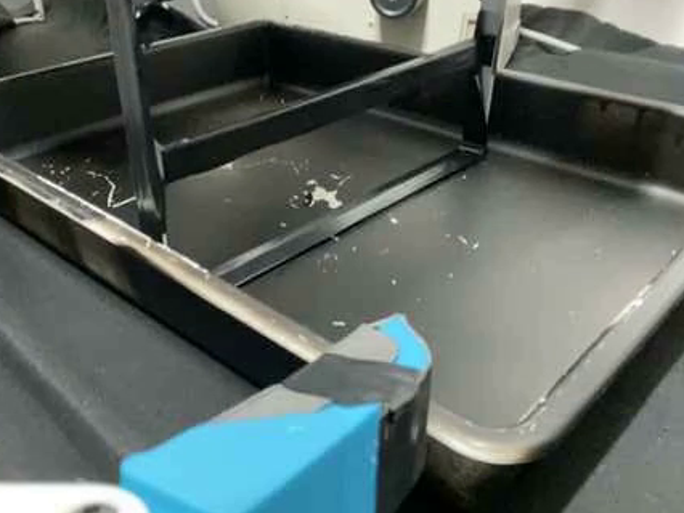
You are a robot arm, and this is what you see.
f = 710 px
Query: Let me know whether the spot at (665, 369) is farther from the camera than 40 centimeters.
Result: No
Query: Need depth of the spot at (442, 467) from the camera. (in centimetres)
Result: The photo places the spot at (442, 467) at a depth of 19.7 centimeters.
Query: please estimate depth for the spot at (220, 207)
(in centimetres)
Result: In camera coordinates, the spot at (220, 207) has a depth of 38.4 centimeters.
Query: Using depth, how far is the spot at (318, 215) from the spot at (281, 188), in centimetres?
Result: The estimated distance from the spot at (281, 188) to the spot at (318, 215) is 4.0 centimeters.
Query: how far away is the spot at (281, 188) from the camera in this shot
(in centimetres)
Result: The camera's distance to the spot at (281, 188) comes out to 40.6 centimeters.
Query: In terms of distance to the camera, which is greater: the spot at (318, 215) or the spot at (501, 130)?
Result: Of the pair the spot at (318, 215) and the spot at (501, 130), the one farther out is the spot at (501, 130).
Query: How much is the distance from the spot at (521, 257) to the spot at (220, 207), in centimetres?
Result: The distance separating the spot at (521, 257) and the spot at (220, 207) is roughly 15.8 centimeters.
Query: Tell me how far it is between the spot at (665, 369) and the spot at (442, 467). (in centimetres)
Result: Straight-line distance, the spot at (665, 369) to the spot at (442, 467): 12.4 centimeters.
